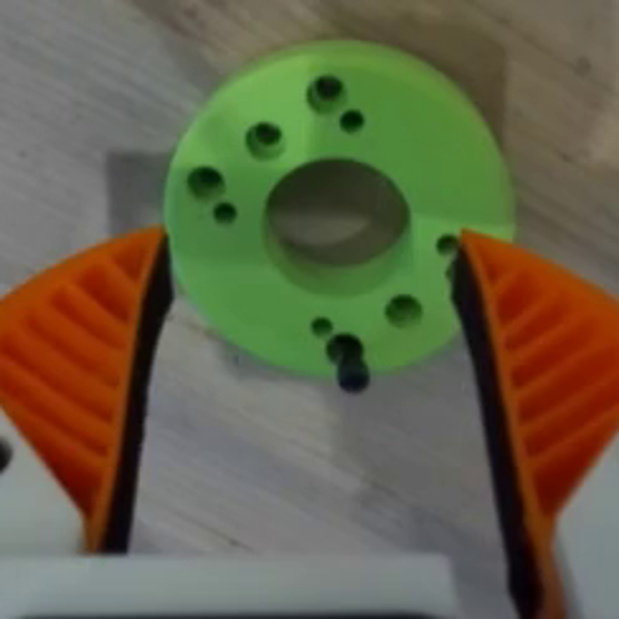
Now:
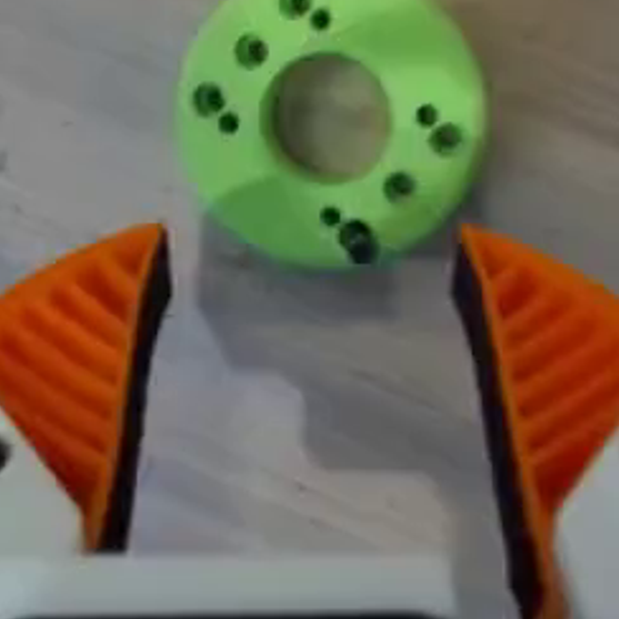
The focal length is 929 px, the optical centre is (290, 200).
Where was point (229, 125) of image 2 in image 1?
[226, 215]
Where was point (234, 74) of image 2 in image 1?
[240, 162]
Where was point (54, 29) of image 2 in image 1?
[21, 46]
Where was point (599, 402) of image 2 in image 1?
on the gripper
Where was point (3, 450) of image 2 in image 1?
on the gripper
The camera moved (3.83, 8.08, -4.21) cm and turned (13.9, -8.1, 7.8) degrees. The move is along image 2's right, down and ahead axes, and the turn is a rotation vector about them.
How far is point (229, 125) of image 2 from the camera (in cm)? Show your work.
Match in image 1: (226, 215)
Lens distortion: small
Without the rotation = (226, 215) rotated by (-13.9, 8.1, -7.8) degrees = (376, 445)
Parallax in y = 445 - 125 = 320 px
Pixels from centre = 445 - 200 = 245 px
Depth = (focal length * move down - pixels from centre * move ahead) / parallax = (929 * 8.08 - 245 * (-4.21)) / 320 = (7506.32 - (-1031.45)) / 320 = 8537.77 / 320 = 26.7 cm
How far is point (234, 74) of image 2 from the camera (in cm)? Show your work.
Match in image 1: (240, 162)
Lens distortion: small
Without the rotation = (240, 162) rotated by (-13.9, 8.1, -7.8) degrees = (383, 388)
Parallax in y = 388 - 74 = 314 px
Pixels from centre = 388 - 200 = 188 px
Depth = (focal length * move down - pixels from centre * move ahead) / parallax = (929 * 8.08 - 188 * (-4.21)) / 314 = (7506.32 - (-791.48)) / 314 = 8297.8 / 314 = 26.4 cm
